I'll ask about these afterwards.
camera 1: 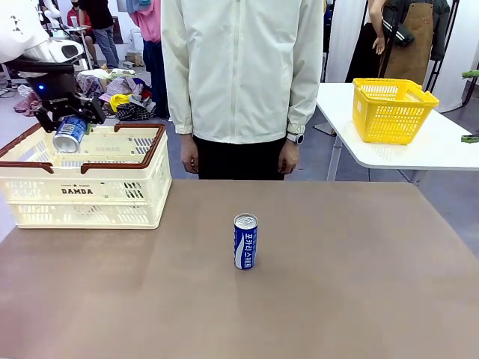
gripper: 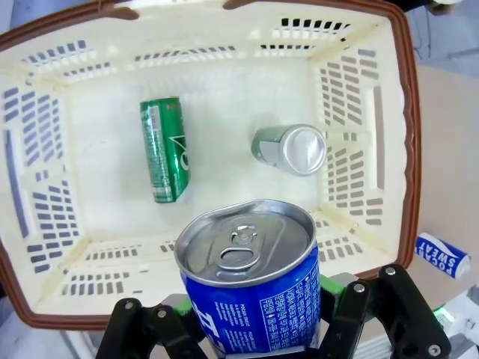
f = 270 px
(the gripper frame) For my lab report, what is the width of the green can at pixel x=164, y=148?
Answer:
4.8 cm.
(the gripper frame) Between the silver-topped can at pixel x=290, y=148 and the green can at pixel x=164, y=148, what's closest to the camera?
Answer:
The silver-topped can.
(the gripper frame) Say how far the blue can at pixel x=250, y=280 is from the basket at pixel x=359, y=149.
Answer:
25.5 cm.
